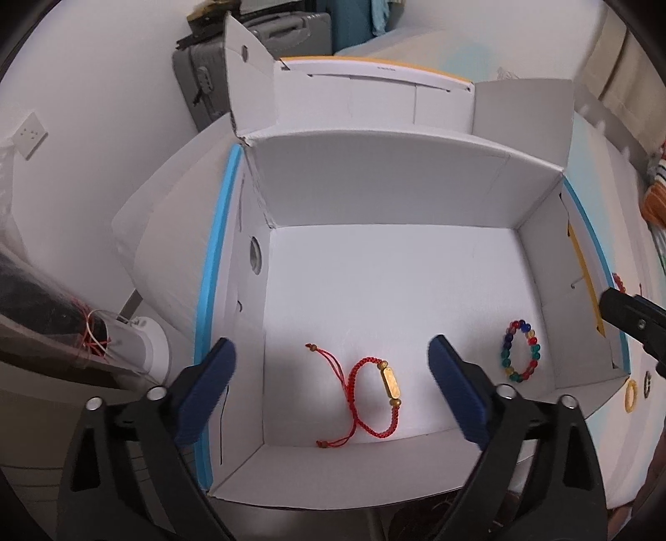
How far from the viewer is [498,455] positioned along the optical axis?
4.1cm

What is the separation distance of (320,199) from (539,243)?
0.892 ft

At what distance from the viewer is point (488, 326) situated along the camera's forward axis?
0.230 metres

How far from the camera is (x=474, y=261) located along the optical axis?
26.1 centimetres

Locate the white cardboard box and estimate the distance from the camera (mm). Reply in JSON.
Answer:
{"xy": [374, 187], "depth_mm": 226}

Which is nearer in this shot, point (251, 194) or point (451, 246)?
point (251, 194)

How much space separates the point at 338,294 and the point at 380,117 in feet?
0.987

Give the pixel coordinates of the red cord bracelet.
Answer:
[370,402]

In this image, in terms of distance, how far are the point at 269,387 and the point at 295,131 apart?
214 mm

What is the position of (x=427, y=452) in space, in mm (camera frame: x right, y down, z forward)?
(71, 132, 145)

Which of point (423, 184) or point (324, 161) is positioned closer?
point (324, 161)

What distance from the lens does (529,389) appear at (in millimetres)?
198

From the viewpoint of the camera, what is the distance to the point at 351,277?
25.2cm

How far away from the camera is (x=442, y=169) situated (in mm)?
203

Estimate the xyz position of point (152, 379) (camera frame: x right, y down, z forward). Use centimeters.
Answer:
(-61.0, 36.2, 66.1)

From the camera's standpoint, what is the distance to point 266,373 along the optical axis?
0.214m

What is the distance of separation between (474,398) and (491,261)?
249mm

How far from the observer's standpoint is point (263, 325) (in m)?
0.229

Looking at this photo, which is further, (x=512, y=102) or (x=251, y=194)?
(x=512, y=102)
